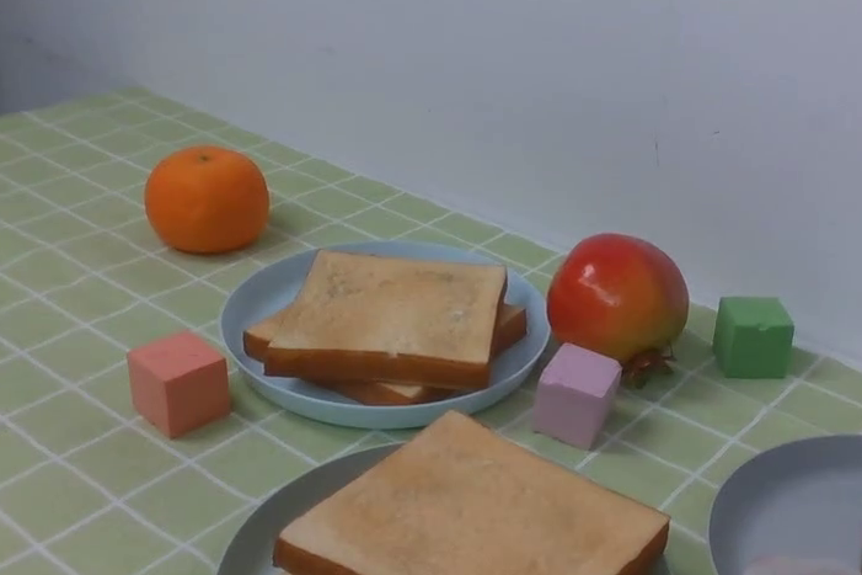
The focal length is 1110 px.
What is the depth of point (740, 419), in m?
0.60
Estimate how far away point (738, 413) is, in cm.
60.3
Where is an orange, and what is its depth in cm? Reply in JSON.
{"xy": [207, 195], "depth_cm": 70.1}
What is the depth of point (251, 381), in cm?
58.6
